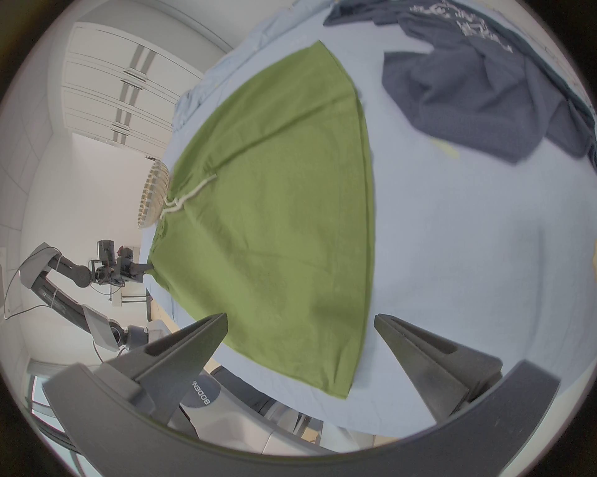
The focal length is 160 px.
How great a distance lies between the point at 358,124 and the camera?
0.403 feet

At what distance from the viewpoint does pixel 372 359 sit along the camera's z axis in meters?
0.088

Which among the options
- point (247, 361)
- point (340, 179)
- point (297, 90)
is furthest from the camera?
point (297, 90)

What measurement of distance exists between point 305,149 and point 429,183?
0.381 ft

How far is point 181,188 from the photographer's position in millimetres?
329

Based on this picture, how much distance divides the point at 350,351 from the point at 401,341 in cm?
5.0

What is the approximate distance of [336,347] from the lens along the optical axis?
0.334 feet

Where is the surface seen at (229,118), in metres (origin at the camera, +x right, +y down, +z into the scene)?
(-0.131, -0.230, 0.250)

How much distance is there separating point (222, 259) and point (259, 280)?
75mm

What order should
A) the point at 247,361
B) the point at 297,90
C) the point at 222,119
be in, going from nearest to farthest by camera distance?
the point at 247,361 → the point at 297,90 → the point at 222,119

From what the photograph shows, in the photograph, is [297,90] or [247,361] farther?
[297,90]

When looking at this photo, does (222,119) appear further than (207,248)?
Yes

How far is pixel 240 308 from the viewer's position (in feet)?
0.533

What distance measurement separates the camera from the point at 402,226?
9.4 centimetres

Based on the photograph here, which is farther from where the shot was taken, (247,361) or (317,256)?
(247,361)

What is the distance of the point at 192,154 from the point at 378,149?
14.91 inches

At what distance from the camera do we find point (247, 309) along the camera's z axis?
156 millimetres

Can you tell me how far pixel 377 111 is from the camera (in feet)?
0.374

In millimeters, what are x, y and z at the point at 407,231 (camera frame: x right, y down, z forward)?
(71, -5, 92)

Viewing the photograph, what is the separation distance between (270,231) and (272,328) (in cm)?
9.2

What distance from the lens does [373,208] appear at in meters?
0.106

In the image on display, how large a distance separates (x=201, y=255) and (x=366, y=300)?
0.787ft

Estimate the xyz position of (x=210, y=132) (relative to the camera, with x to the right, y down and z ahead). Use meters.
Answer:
(-0.184, -0.225, 0.275)
